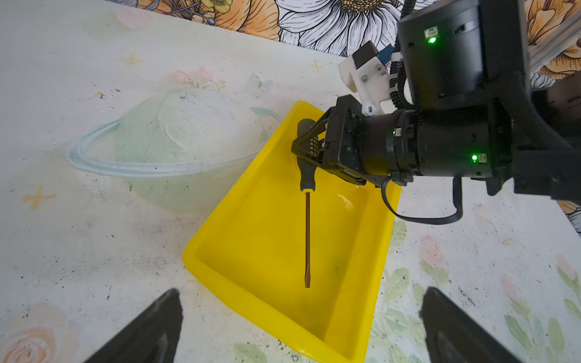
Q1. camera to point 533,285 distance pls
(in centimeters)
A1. 39.1

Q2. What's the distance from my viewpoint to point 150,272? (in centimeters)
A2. 26.2

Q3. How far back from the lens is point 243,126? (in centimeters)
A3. 37.4

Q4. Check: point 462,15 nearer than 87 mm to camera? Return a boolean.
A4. false

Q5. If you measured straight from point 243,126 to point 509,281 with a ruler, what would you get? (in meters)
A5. 0.483

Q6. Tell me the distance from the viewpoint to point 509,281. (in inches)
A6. 15.1

